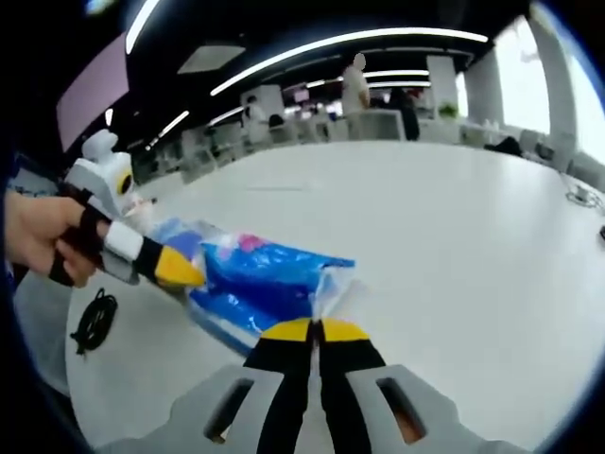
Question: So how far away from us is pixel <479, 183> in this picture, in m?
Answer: 0.288 m.

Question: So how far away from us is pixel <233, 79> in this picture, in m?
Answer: 3.396 m.

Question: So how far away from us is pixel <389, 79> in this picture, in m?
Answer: 3.725 m.

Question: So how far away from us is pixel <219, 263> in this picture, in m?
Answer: 0.155 m.

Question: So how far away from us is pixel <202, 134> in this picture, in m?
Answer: 4.021 m.

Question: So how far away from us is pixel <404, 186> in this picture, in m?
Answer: 0.320 m.

